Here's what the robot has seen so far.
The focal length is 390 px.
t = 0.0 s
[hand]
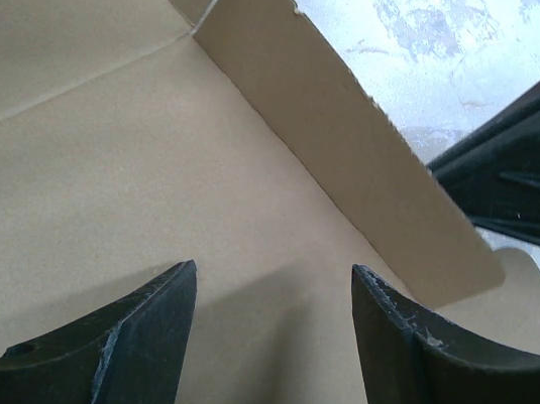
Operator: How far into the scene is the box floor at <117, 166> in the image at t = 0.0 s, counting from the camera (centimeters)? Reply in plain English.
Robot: Estimated at 15.7 cm.
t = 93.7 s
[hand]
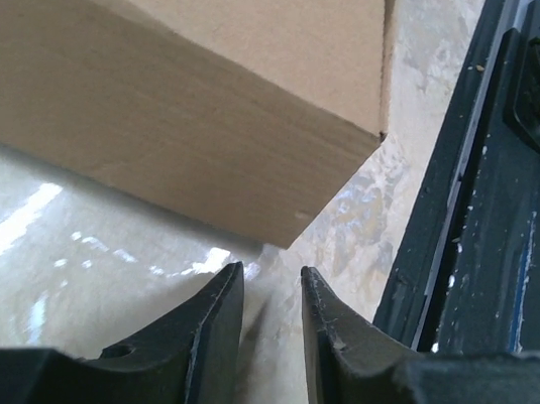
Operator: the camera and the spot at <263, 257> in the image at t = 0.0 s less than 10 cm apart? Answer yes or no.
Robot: No.
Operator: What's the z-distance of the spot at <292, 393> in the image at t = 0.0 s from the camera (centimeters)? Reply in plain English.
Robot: Maybe 15.6 cm.
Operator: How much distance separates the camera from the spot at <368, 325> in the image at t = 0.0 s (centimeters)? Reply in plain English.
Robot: 11.7 cm from the camera.
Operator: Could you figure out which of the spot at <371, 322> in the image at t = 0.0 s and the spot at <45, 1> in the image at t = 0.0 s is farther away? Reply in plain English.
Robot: The spot at <45, 1> in the image at t = 0.0 s is further away.
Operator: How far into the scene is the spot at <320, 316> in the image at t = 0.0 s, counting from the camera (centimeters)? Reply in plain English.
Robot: About 17.2 cm from the camera.
